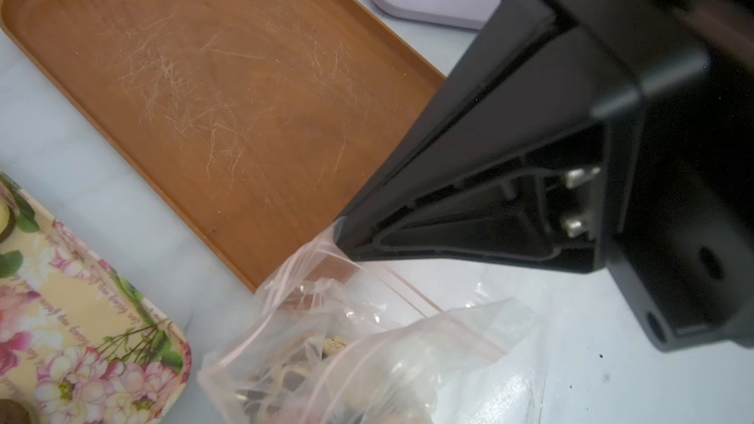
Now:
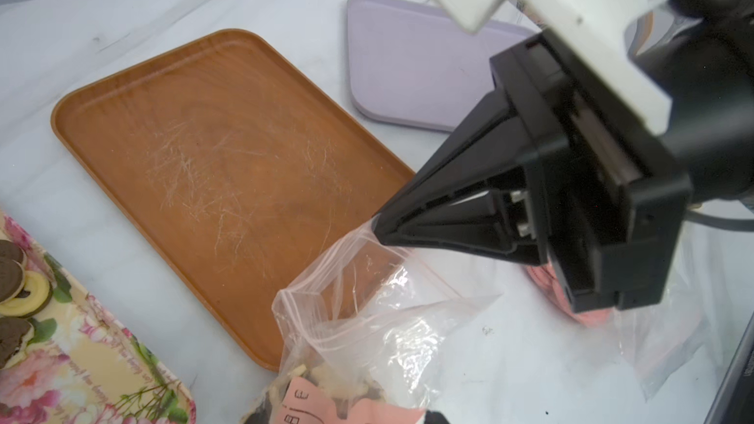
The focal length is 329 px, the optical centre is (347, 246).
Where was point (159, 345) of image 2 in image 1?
[144, 280]
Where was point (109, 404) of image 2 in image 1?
[91, 348]
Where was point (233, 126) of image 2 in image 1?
[223, 24]
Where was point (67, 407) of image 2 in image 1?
[41, 351]
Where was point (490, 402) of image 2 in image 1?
[535, 344]
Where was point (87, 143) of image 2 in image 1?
[45, 43]
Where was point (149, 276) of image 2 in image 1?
[130, 202]
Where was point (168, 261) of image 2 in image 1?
[150, 183]
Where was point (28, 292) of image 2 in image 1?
out of view
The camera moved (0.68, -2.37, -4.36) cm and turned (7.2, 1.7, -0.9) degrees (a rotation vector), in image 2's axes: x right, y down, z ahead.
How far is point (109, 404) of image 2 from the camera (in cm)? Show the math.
Same point in image 1: (91, 348)
Lens distortion: small, but non-square pixels can throw off triangulation
Depth by eye ≈ 20.9 cm
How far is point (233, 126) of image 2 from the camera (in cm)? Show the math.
Same point in image 1: (223, 24)
Lens distortion: small, but non-square pixels can throw off triangulation
Depth by eye ≈ 32.0 cm
